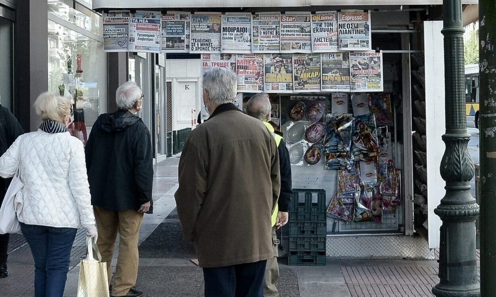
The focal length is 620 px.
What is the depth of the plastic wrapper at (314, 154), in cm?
714.8
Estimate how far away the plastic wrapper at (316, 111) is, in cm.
712.5
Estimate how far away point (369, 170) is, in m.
7.230
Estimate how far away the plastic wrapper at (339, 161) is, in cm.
715.6
